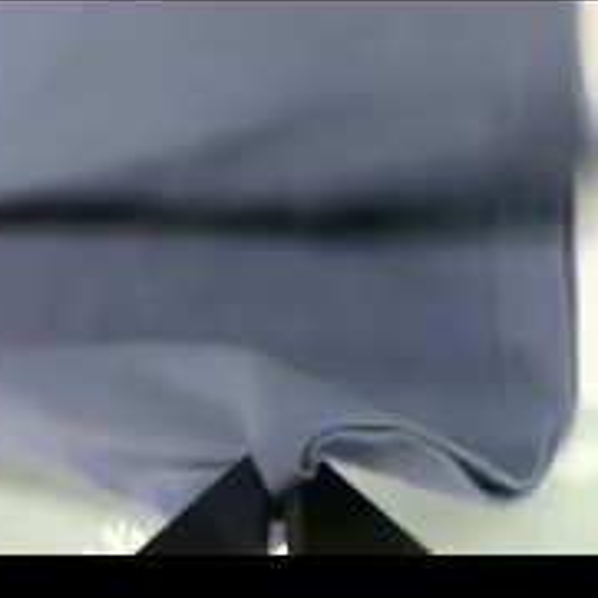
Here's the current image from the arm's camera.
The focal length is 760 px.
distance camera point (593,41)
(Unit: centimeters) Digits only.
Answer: 19.8
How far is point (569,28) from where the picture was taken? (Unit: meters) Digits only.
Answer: 0.200
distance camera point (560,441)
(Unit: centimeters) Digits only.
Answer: 24.1
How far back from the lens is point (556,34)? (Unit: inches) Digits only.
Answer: 8.0
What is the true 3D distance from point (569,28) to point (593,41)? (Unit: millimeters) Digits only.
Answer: 7
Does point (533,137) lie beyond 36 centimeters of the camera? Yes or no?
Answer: no
